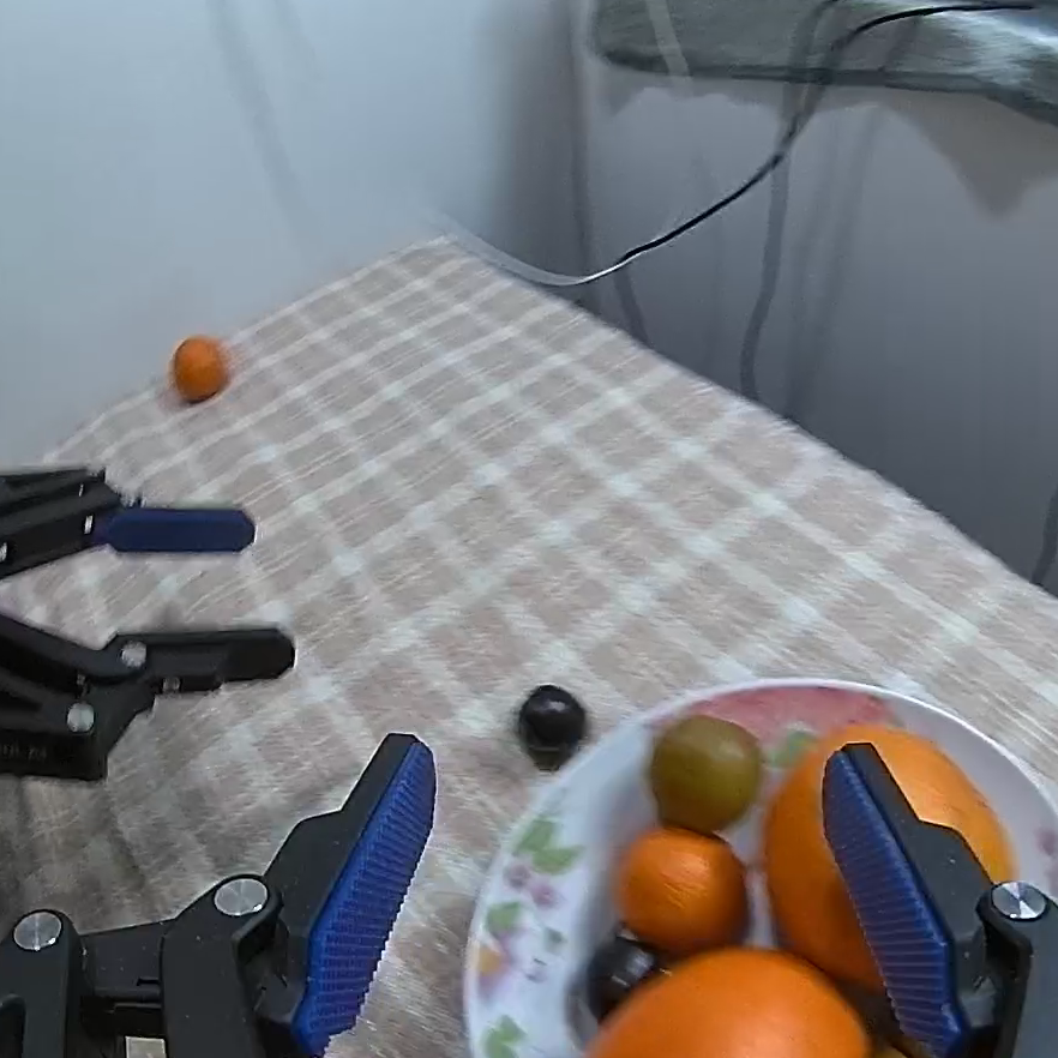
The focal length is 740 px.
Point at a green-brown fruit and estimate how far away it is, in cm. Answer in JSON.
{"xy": [704, 769], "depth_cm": 18.7}
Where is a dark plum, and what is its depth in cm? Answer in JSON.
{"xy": [551, 723], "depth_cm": 23.2}
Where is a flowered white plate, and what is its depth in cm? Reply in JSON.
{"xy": [503, 1019], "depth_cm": 16.4}
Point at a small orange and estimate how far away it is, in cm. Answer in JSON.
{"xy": [200, 366], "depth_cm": 38.4}
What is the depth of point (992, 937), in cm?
6.9
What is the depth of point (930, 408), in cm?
45.3
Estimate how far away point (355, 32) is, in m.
0.377
